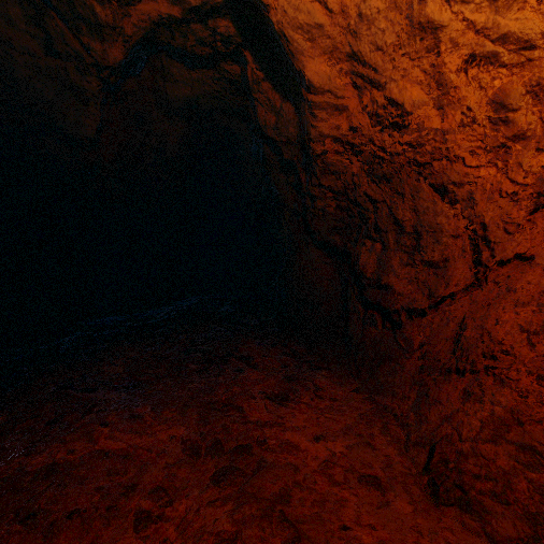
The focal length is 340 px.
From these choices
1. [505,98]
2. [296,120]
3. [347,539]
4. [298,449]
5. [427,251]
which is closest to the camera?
[347,539]

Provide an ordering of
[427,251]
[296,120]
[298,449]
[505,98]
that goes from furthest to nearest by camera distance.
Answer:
[296,120] → [427,251] → [505,98] → [298,449]

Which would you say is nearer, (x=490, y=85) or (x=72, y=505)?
(x=72, y=505)

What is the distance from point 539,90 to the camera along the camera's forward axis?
232 centimetres

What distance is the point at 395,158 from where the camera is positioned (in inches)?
132

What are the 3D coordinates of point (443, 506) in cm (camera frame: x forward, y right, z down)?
(169, 86, 118)

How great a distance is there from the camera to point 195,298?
17.9ft

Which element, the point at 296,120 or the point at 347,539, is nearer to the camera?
the point at 347,539

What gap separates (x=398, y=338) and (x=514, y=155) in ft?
5.17

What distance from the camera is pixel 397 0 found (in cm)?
290

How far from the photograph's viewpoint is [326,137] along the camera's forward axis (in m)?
3.82

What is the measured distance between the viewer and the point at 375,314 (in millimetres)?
3325

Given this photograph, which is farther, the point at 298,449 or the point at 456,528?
the point at 298,449

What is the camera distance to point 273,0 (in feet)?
11.0

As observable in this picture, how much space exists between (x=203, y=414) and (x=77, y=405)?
1.02m

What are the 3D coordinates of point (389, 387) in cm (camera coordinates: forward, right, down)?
(273, 94, 93)

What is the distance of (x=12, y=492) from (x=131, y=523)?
0.75 meters

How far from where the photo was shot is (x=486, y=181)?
2.70 m

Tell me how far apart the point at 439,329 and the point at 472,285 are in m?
0.40

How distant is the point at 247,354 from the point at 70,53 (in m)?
3.88

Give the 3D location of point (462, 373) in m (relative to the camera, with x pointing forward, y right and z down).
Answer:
(2.16, 1.19, 0.64)

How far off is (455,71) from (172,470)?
3423mm

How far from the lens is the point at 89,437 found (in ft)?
7.18
